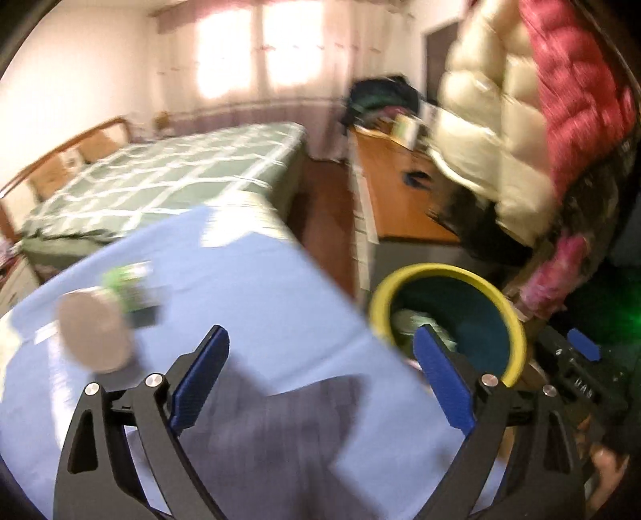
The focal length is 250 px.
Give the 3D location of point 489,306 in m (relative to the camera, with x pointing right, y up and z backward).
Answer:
(0.281, -0.070, -0.328)

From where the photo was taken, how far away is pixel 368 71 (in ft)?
7.055

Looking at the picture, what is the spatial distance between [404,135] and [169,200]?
139.8 centimetres

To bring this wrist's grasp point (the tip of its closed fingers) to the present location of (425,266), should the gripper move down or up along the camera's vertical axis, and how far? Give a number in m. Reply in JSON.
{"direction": "up", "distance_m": 0.030}

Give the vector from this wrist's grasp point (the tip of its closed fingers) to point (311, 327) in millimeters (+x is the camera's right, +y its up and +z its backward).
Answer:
(-6, -26, -98)

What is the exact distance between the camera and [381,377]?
0.623ft

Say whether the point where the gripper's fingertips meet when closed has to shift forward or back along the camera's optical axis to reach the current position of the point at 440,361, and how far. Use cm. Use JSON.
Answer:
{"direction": "back", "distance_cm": 4.7}

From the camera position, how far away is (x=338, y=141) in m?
2.596

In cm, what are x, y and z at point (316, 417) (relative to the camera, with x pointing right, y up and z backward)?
(-0.1, -11.9, -16.4)

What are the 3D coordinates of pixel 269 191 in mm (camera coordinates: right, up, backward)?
(-204, 304, -999)

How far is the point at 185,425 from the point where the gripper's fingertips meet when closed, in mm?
85

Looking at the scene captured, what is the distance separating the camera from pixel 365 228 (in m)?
0.819

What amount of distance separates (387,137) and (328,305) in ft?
5.529

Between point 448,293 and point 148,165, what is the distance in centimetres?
185.8

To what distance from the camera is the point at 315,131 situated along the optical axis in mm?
2550

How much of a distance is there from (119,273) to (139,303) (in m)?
0.041

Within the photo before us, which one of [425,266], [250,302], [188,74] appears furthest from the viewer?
[188,74]

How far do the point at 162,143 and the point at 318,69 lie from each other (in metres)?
1.824

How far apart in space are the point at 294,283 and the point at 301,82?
283.8 cm

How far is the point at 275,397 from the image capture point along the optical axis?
17.5cm

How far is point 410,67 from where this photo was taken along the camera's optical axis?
1.891m

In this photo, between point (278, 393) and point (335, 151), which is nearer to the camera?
point (278, 393)

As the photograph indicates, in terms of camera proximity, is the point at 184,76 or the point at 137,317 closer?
the point at 137,317

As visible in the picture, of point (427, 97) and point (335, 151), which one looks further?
point (335, 151)

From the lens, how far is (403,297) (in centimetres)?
36.4

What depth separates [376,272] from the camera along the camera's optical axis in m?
0.713

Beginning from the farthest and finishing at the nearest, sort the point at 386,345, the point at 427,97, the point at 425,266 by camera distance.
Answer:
the point at 427,97
the point at 425,266
the point at 386,345
